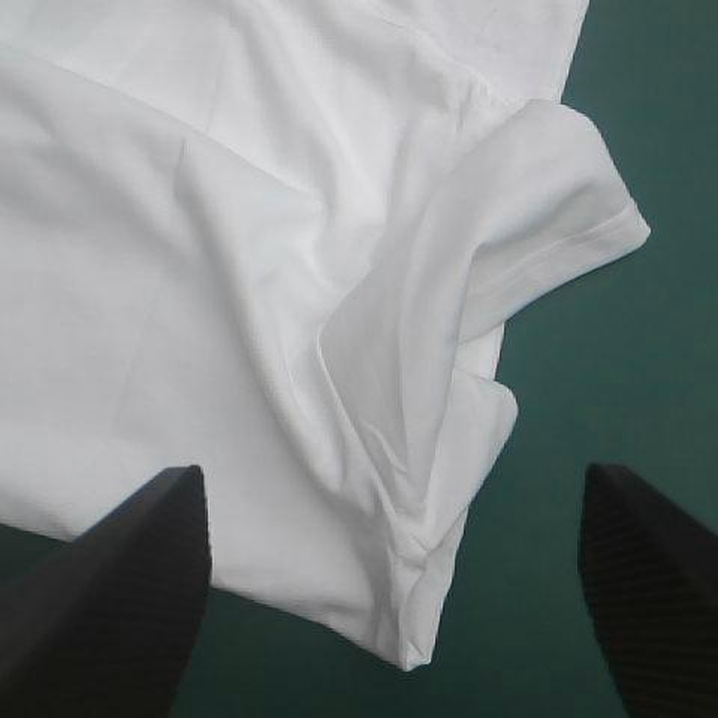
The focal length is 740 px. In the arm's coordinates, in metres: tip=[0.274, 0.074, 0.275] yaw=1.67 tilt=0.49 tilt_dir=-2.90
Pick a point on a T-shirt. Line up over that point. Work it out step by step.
T-shirt: at (533, 225)
Spot straight below the gripper: (412, 462)
Gap right in the image ~ 0.047 m
Gap up in the image ~ 0.095 m
Image right, in the arm's axes = (cos(yaw), sin(yaw)) = (cos(1.67), sin(1.67)) = (-0.099, 0.995)
Image up, in the arm's axes = (-sin(yaw), cos(yaw)) = (-0.995, -0.099)
Move = gap right * image right + gap up * image up = 0.047 * (-0.099, 0.995) + 0.095 * (-0.995, -0.099) = (-0.099, 0.037) m
New position = tip + move = (0.274, 0.074) + (-0.099, 0.037) = (0.175, 0.111) m
Length of the move = sqrt((-0.099)**2 + 0.037**2) = 0.106 m
Lined up to begin with (within 0.02 m)? 0.106 >= 0.02, so no
